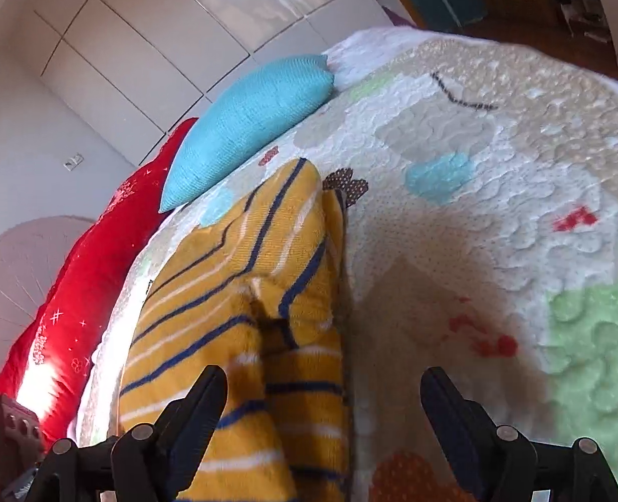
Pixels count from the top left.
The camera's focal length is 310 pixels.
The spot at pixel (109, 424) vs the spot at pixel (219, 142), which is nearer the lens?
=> spot at pixel (109, 424)
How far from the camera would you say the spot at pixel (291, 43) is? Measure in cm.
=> 167.5
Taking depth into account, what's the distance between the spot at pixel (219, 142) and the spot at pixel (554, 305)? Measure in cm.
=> 60.4
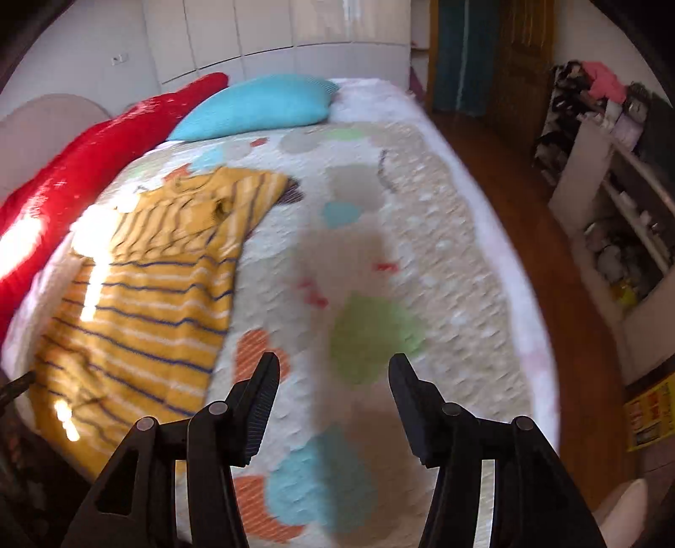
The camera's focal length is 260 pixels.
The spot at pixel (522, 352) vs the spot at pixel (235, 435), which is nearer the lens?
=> spot at pixel (235, 435)
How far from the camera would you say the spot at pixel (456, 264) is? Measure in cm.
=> 27.4
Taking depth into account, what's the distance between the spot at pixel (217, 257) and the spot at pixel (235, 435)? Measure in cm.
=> 26.6
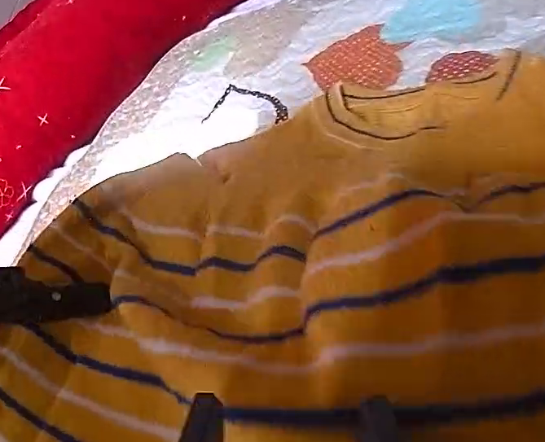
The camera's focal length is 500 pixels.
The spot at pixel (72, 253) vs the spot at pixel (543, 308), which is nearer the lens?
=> spot at pixel (543, 308)
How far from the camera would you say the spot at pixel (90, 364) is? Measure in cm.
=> 22.5
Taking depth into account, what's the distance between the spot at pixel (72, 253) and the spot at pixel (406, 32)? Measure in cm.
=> 32.0
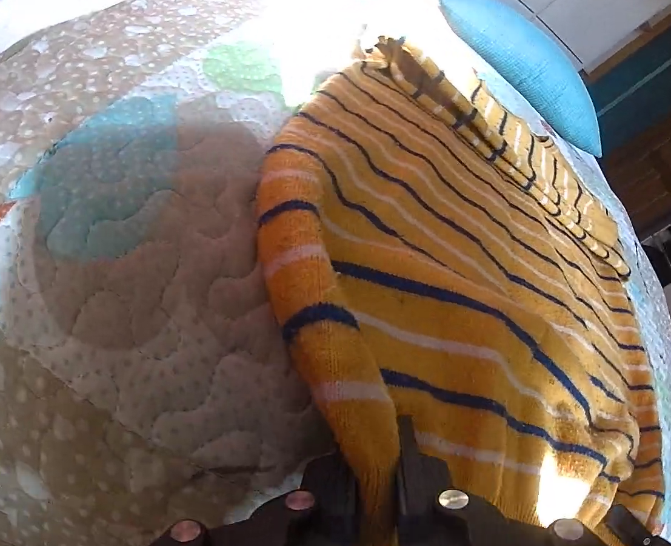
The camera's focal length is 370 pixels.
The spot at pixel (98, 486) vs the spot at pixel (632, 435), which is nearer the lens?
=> spot at pixel (98, 486)
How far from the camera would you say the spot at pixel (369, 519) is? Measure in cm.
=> 8.2
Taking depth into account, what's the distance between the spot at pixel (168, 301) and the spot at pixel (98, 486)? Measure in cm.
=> 6.2
